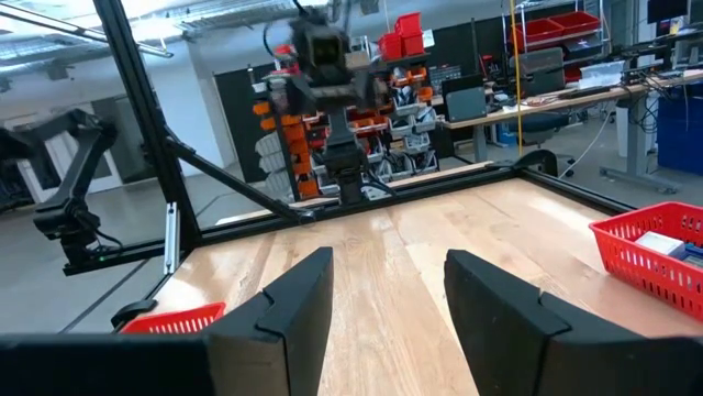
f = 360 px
<question>Camera distance of point [279, 144], in m? Round it. Tell me briefly.</question>
<answer>I'd say 2.7 m.</answer>
<question>Range to point [92, 70], in m? Round it. Tell me briefly.</question>
<answer>4.1 m.</answer>
<question>what's the gap in depth from point [339, 121] to point [525, 45]
In m, please. Round it. Tell me briefly.</question>
<answer>3.0 m.</answer>
<question>does point [672, 96] sit closer to the lens than point [201, 138] does
(yes/no)</question>
<answer>Yes</answer>
<question>Taking depth into account, what's the distance between point [339, 121] and point [525, 45], in m? Round it. Tell me briefly.</question>
<answer>It's about 3.8 m.</answer>
<question>What distance separates point [187, 20] from point [279, 144], in m? Round it. Tell me briefly.</question>
<answer>My estimate is 2.5 m.</answer>
<question>how far is it point [201, 138] to point [672, 96]
In m, please. Round it. Tell me briefly.</question>
<answer>~4.6 m</answer>
